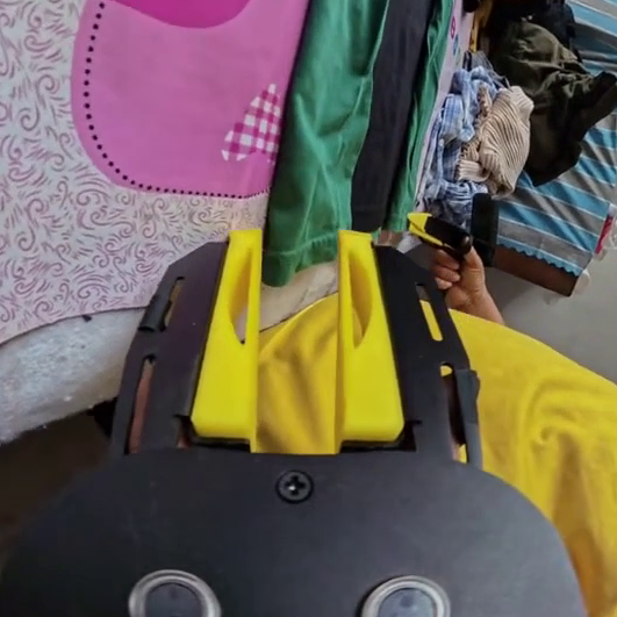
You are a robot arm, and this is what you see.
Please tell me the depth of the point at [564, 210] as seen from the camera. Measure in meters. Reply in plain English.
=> From the lens, the point at [564, 210] is about 0.928 m away.
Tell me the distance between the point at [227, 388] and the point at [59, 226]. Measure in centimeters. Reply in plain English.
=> The direct distance between the point at [227, 388] and the point at [59, 226] works out to 7.0 cm.
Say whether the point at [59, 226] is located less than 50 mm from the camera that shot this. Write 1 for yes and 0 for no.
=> 0
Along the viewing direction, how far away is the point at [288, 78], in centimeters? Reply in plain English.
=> From where the picture was taken, the point at [288, 78] is about 12.7 cm away.
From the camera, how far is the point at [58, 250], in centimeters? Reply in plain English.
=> Measured from the camera, the point at [58, 250] is 8.2 cm away.
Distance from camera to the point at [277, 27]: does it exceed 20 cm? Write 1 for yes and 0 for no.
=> 0
